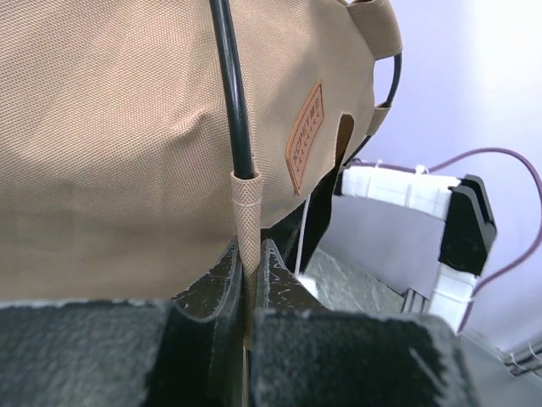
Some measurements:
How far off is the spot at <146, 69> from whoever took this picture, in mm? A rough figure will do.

Approx. 114 millimeters

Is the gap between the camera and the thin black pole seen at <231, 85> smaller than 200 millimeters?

Yes

